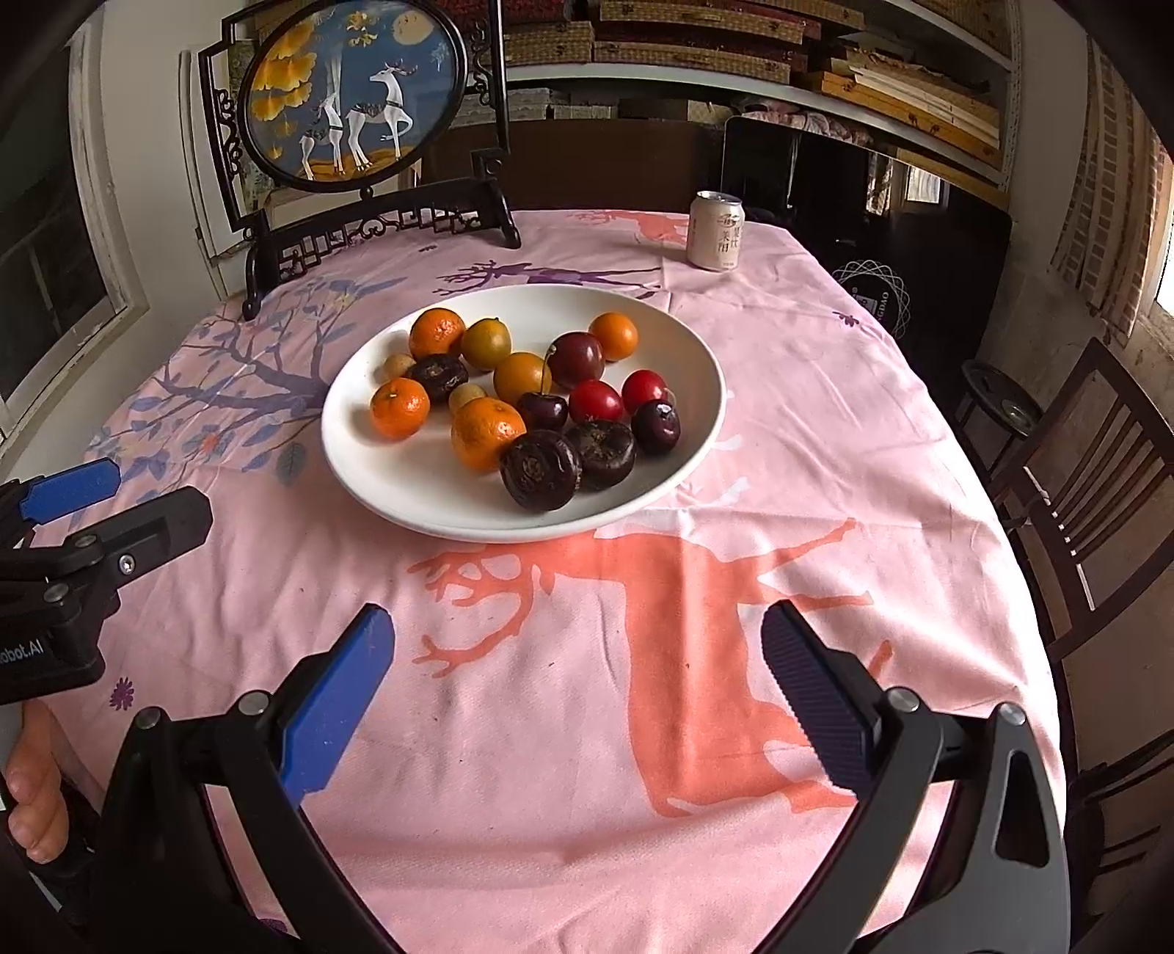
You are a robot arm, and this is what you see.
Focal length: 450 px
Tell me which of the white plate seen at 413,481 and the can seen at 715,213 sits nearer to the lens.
the white plate
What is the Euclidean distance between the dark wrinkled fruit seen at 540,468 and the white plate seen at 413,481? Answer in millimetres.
approximately 82 mm
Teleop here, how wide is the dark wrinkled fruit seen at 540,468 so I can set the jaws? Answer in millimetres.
approximately 38 mm
